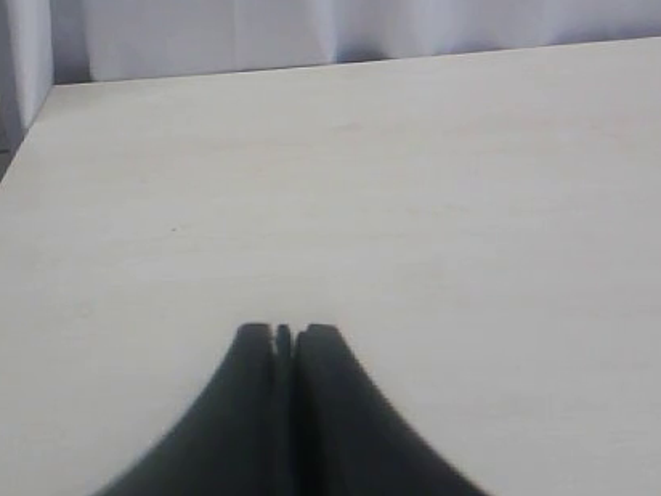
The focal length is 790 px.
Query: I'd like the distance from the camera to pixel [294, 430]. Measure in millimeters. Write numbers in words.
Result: one hundred nine millimetres
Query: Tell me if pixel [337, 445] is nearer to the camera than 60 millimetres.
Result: no
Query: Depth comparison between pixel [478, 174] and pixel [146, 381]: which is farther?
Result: pixel [478, 174]
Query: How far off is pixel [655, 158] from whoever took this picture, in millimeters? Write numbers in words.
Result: five hundred forty millimetres
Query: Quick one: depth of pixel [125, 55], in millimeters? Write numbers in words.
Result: six hundred seventy-three millimetres
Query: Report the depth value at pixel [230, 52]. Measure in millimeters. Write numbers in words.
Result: six hundred seventy-seven millimetres
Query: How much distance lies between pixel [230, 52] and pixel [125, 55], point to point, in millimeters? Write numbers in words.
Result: ninety millimetres
